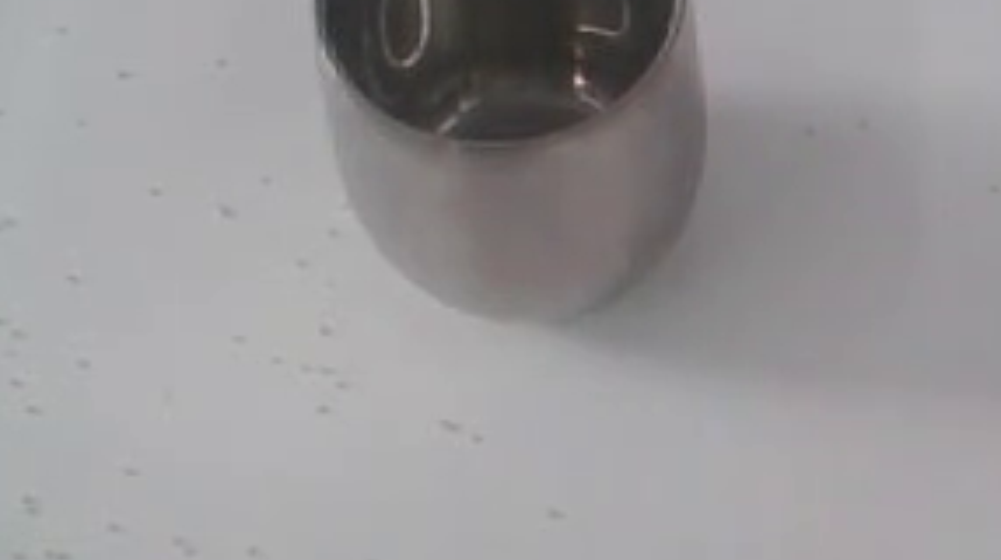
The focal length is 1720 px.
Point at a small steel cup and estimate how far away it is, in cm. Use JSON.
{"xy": [509, 50], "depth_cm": 36.1}
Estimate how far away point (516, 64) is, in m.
0.36
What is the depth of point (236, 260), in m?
0.38
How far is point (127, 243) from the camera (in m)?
0.38
